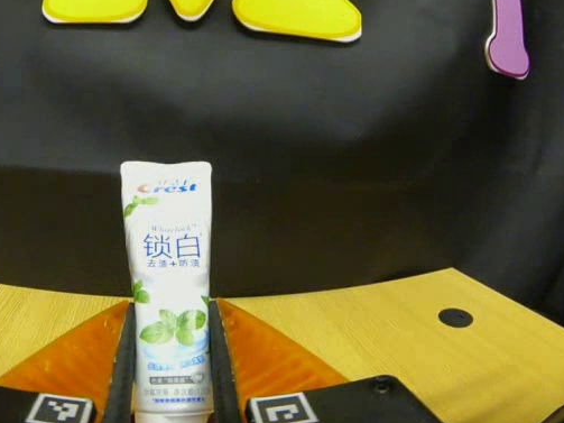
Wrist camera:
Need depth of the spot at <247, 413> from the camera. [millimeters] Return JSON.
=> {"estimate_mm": 75}
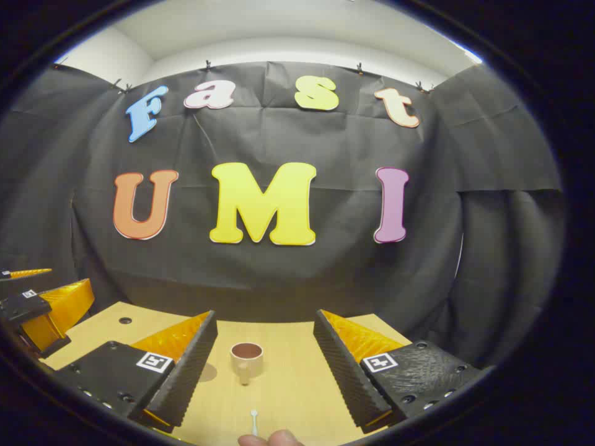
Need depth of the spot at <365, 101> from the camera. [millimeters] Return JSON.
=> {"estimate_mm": 693}
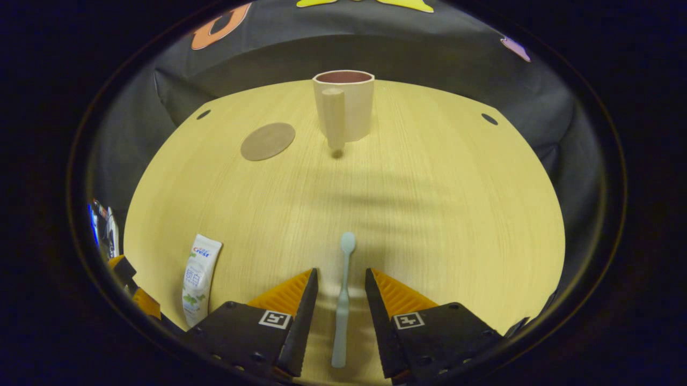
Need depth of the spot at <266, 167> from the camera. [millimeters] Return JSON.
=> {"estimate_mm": 212}
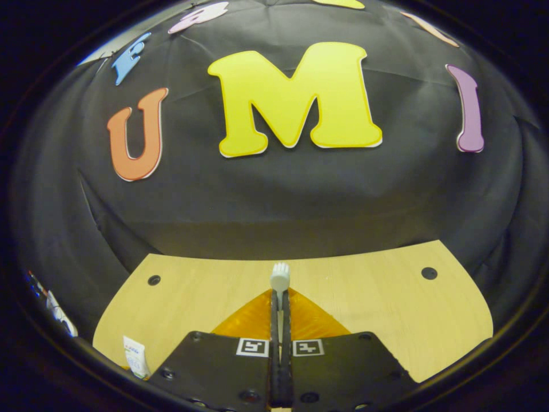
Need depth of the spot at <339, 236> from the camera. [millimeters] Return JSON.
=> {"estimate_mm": 439}
